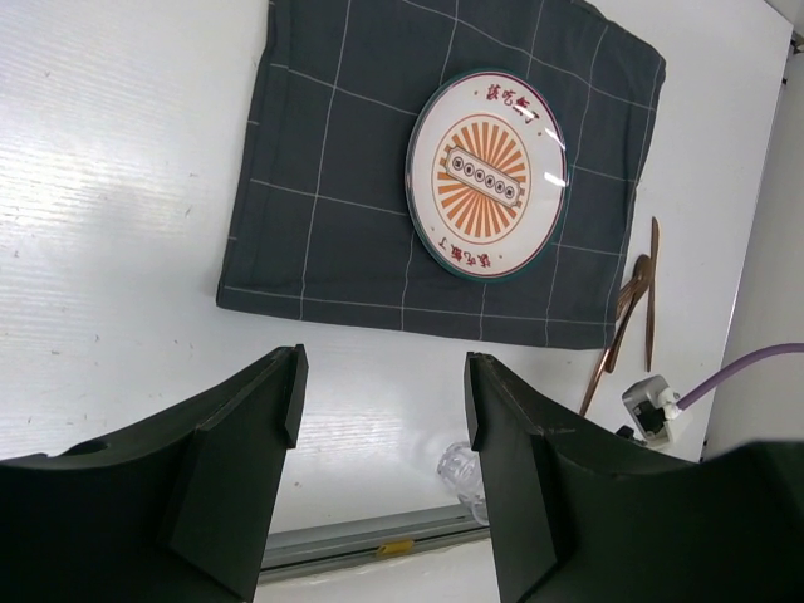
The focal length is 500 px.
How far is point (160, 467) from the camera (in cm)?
6.9
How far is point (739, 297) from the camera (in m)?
0.79
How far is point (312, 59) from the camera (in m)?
0.38
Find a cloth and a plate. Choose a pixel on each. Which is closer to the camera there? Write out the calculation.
Cloth: at (324, 248), depth ≈ 41.7 cm
Plate: at (486, 151), depth ≈ 48.3 cm
Compare the depths: 41.7 < 48.3
Closer: cloth
